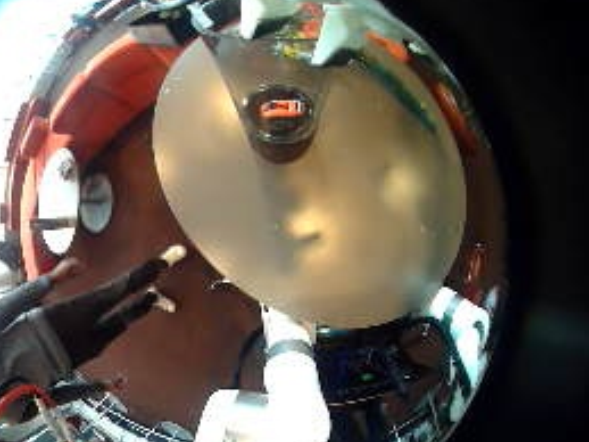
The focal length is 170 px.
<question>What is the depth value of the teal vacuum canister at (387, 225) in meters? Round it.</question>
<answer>not in this picture</answer>
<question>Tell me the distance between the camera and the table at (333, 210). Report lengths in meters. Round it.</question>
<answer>~0.34 m</answer>
